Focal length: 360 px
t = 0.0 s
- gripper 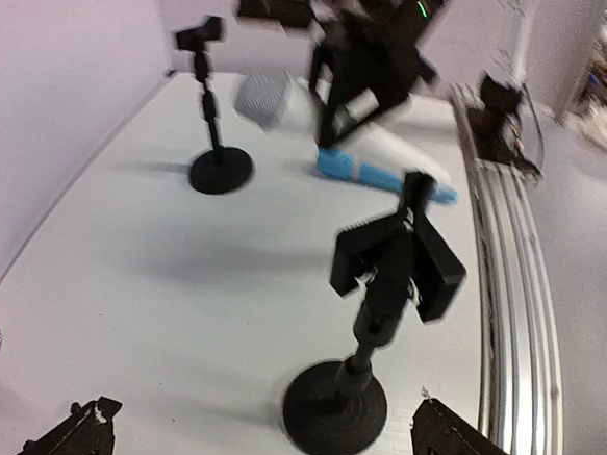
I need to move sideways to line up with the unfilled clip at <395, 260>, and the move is 5.0 cm to the right.
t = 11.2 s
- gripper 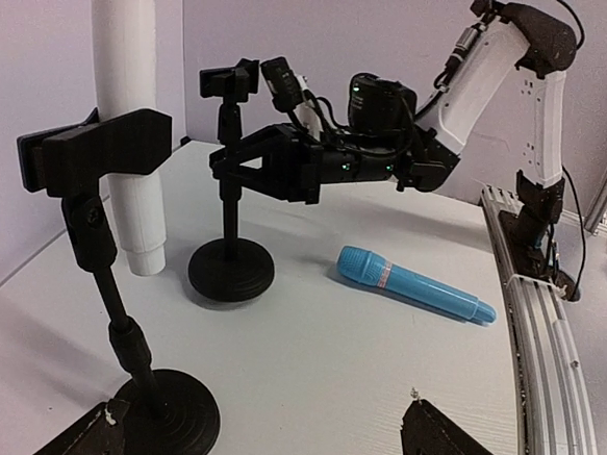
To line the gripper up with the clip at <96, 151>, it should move 7.8 cm to the left and 6.3 cm up.
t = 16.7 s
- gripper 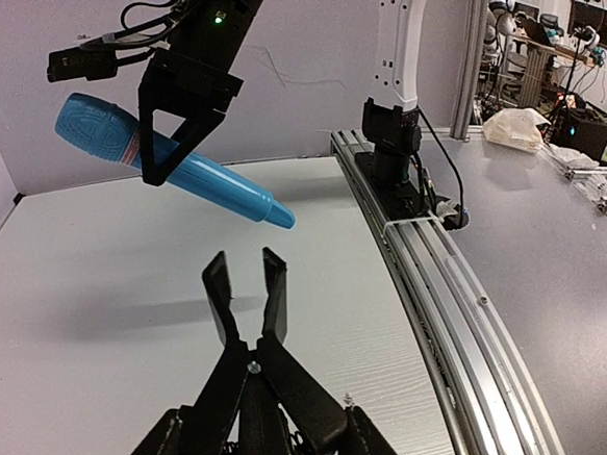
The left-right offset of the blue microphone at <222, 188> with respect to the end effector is 3.6 cm to the left.
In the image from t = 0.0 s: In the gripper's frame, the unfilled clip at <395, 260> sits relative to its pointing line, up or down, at 2.8 cm up.
